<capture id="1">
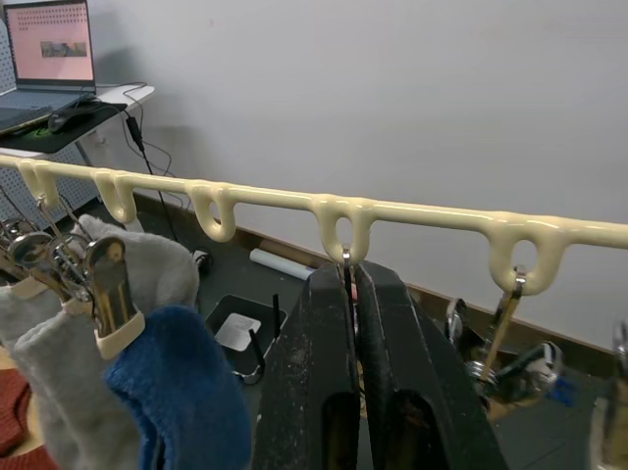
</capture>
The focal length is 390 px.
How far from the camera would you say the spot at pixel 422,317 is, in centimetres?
7.3
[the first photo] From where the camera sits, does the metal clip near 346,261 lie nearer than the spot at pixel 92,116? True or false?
True
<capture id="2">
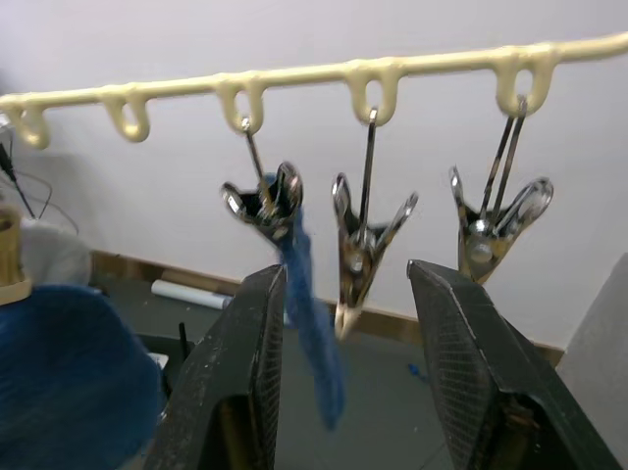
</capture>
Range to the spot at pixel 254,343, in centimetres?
6.8
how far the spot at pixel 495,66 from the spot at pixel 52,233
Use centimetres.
24.4
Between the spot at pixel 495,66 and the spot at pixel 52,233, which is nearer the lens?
spot at pixel 495,66
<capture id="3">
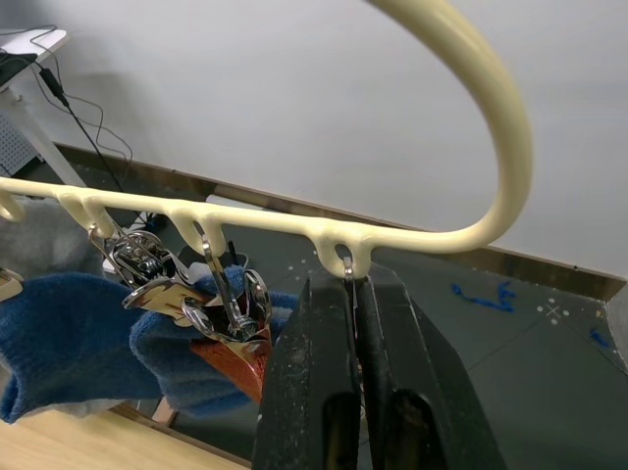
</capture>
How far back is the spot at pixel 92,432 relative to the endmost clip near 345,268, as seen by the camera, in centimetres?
22.9
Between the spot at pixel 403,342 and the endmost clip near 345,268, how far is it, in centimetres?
2.5
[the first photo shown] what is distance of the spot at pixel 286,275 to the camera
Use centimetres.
127.5
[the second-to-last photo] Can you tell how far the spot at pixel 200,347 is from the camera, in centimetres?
6.9
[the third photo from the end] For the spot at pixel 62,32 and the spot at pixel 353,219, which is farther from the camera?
spot at pixel 62,32
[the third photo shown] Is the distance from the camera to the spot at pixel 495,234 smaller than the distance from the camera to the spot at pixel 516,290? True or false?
True
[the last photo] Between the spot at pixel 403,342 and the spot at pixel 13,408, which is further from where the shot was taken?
spot at pixel 13,408
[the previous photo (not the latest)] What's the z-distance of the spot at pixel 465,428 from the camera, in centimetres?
6.9
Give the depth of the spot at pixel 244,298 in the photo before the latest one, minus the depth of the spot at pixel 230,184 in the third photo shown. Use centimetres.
-119.3
